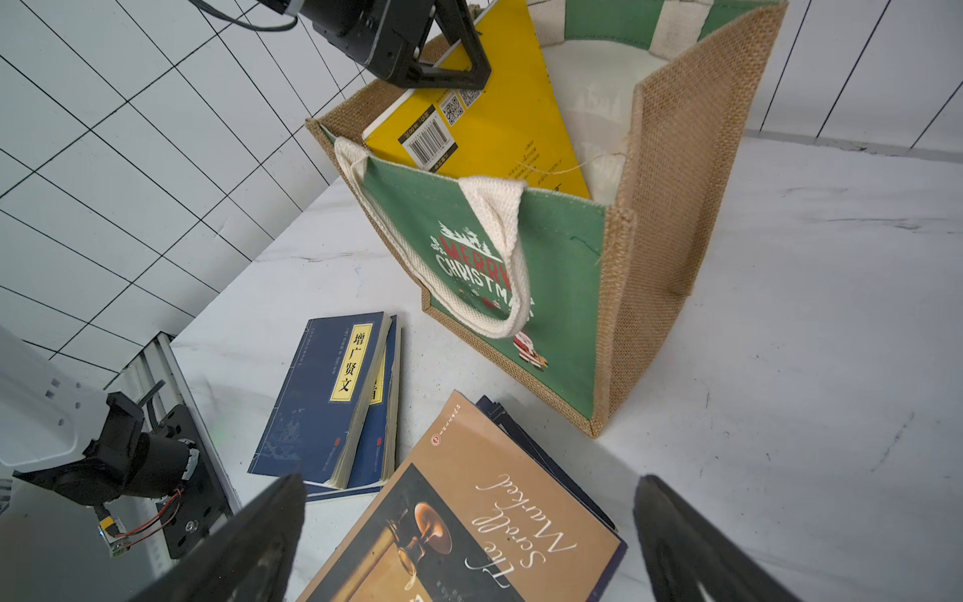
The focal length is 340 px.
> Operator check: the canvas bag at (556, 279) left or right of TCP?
To grasp the canvas bag at (556, 279), the jaws have to slide right.
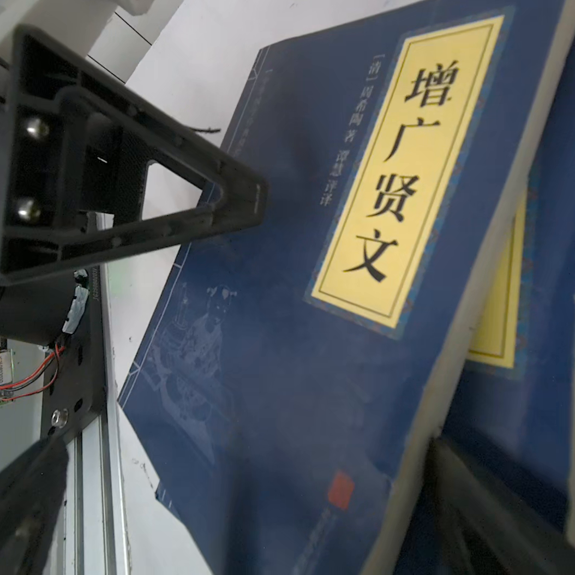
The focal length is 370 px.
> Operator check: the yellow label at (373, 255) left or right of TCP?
To grasp the yellow label at (373, 255), the jaws have to slide right.
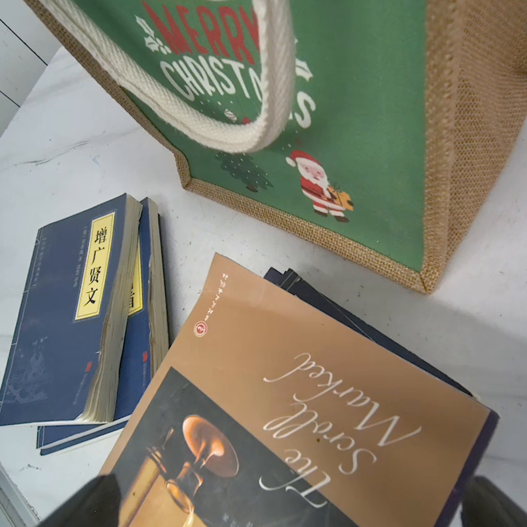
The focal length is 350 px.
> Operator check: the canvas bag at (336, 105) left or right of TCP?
To grasp the canvas bag at (336, 105), the jaws have to slide right.
